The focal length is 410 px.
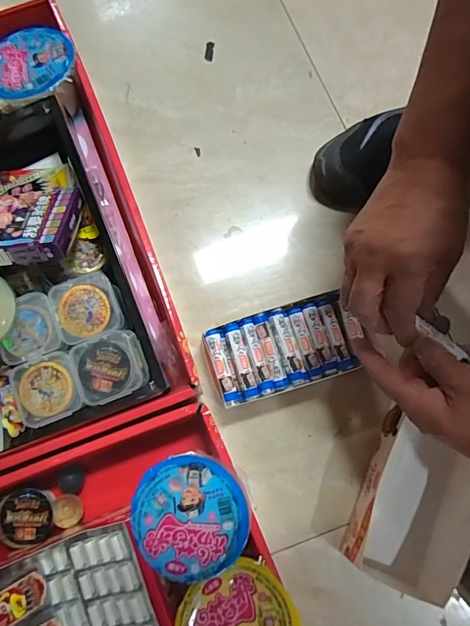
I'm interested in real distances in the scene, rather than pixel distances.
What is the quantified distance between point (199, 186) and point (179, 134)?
75mm

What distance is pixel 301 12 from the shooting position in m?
0.57

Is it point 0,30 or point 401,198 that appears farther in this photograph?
point 0,30

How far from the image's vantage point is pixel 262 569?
0.31 meters

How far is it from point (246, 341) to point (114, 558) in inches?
8.90

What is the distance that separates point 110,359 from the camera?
1.112 ft

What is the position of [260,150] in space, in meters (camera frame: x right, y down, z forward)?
(0.028, -0.198, 0.520)

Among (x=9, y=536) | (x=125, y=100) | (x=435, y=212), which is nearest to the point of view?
(x=435, y=212)

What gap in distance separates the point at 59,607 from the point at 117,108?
54.5 cm

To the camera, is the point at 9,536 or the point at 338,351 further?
the point at 338,351

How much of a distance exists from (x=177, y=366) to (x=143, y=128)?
1.064 feet

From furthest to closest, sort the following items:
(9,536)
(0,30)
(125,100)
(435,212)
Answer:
(125,100)
(0,30)
(9,536)
(435,212)

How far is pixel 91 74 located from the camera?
0.52 m

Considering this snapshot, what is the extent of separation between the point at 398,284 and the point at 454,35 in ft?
0.52

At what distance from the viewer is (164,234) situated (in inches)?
19.03

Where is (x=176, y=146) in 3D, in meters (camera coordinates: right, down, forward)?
(-0.076, -0.204, 0.512)

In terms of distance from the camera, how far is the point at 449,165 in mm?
299

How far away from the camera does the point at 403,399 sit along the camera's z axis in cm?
32.3

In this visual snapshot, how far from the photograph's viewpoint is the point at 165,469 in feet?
1.04

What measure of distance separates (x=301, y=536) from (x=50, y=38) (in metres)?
0.57

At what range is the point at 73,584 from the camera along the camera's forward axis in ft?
1.04

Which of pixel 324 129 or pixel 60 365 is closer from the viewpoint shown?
pixel 60 365

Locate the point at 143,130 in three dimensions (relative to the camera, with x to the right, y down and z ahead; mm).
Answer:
(-119, -229, 518)
